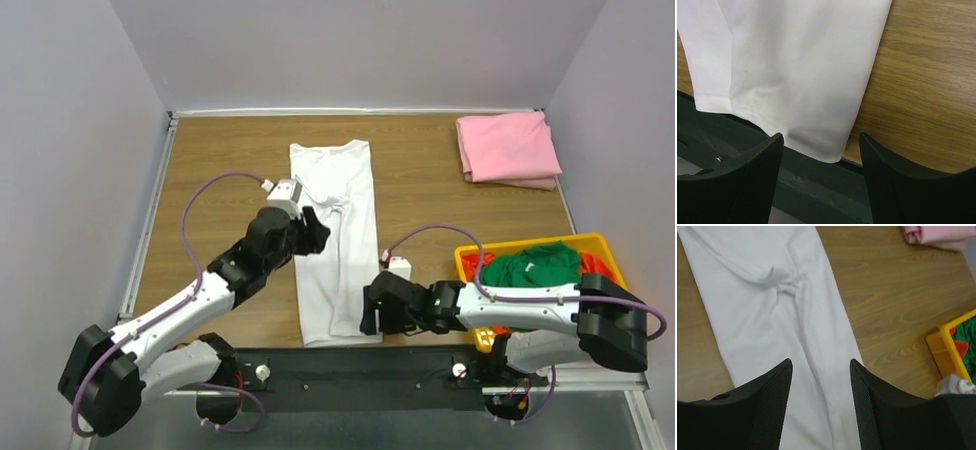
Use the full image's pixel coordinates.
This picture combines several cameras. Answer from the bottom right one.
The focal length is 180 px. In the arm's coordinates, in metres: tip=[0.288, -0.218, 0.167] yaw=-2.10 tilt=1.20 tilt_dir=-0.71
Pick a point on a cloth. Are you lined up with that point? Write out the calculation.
Cloth: pixel (770, 310)
Going straight down, the gripper lands at: (785, 377)
Offset right in the image ≈ -0.030 m
Offset up in the image ≈ 0.105 m
Image right, in the arm's axes = (cos(yaw), sin(yaw)) = (cos(-2.10), sin(-2.10)) = (-0.505, -0.863)
Image up, in the arm's axes = (-sin(yaw), cos(yaw)) = (0.863, -0.505)
Move = offset right * image right + offset up * image up = -0.030 * (-0.505, -0.863) + 0.105 * (0.863, -0.505) = (0.106, -0.027) m
Target = tip + move = (0.288, -0.218) + (0.106, -0.027) = (0.394, -0.245) m
Distance to move = sqrt(0.106^2 + (-0.027)^2) = 0.109 m
Lined up (within 0.02 m)? 0.109 >= 0.02, so no
